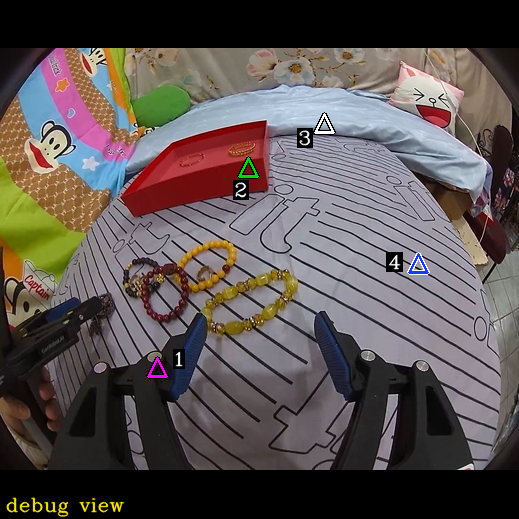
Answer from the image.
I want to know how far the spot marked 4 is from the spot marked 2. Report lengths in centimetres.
22.2
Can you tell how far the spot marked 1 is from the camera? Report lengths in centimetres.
6.7
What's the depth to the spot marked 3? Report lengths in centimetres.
35.6
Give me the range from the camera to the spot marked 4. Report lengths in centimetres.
15.5
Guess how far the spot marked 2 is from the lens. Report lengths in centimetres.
22.8
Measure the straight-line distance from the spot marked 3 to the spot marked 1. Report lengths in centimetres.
50.5
